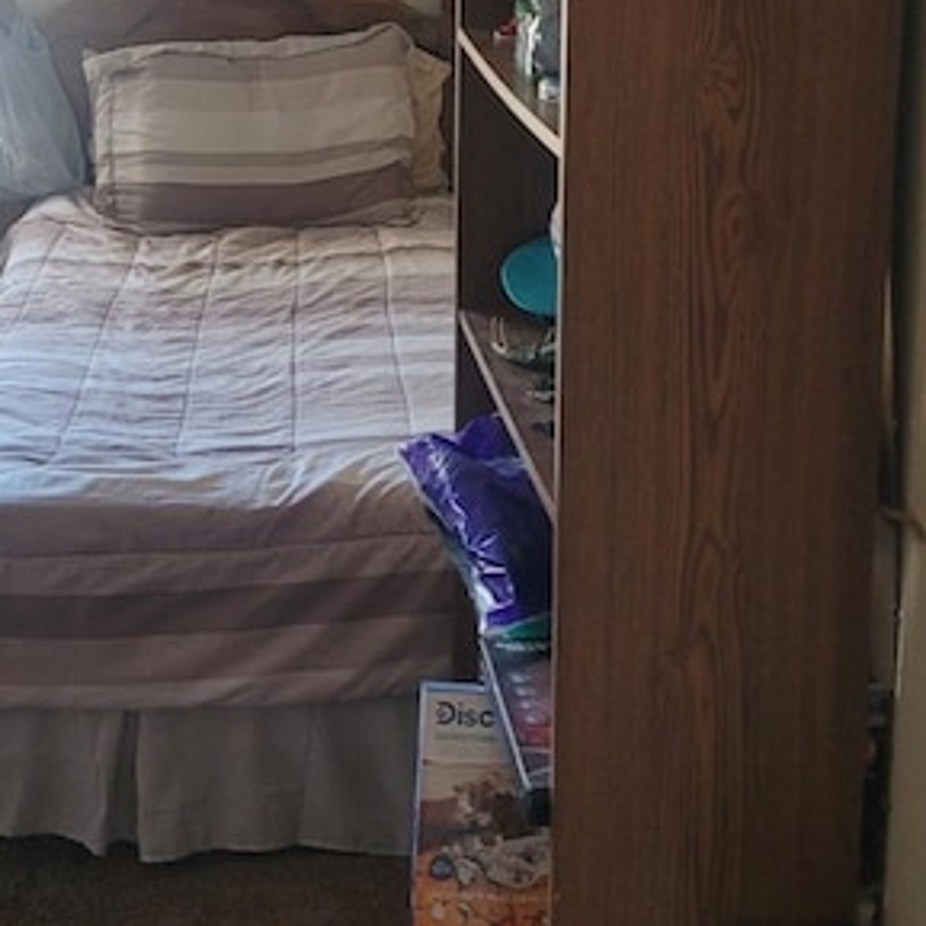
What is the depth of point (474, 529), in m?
2.344
